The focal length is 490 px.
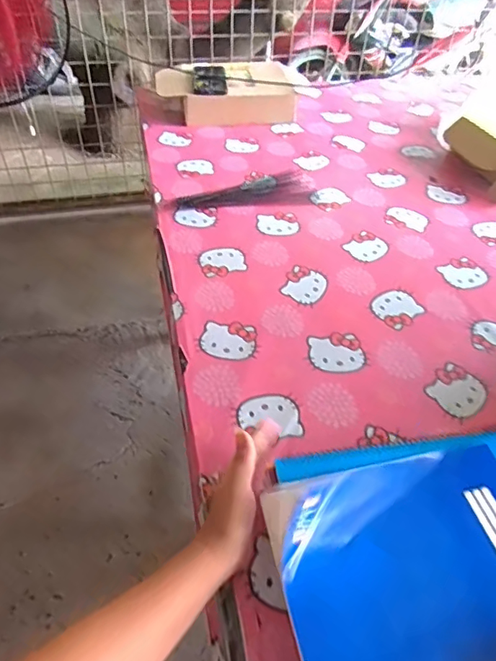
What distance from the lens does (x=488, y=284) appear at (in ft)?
2.70

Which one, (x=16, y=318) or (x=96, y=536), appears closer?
(x=96, y=536)

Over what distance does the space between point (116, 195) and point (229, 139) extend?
2.030ft

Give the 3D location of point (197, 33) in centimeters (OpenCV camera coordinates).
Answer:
(-13.7, -80.1, 132.0)

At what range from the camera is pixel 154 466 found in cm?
151.1

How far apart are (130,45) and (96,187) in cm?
43.6

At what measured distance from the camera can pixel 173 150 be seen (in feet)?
3.60

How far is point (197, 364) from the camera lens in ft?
2.19

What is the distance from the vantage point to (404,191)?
101.8 cm

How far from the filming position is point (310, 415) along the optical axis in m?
0.62

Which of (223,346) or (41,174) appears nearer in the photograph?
(223,346)

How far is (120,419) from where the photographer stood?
1640 millimetres

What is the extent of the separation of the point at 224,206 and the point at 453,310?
458 mm

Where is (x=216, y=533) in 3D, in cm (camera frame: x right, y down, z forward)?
(-2.7, 17.5, 42.4)

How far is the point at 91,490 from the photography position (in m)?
1.45

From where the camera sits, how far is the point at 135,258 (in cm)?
179.2

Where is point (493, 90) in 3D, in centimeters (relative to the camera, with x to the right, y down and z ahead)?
(69.8, -68.3, 139.3)

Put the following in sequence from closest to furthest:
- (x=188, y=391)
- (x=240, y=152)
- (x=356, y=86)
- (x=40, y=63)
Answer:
(x=188, y=391) < (x=240, y=152) < (x=40, y=63) < (x=356, y=86)

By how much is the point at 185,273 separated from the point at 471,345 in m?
0.45

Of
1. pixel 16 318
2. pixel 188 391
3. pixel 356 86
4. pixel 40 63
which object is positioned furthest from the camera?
pixel 16 318

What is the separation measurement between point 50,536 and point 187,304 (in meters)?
0.99

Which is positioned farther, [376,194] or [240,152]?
[240,152]

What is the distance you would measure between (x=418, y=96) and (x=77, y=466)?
1.50 m
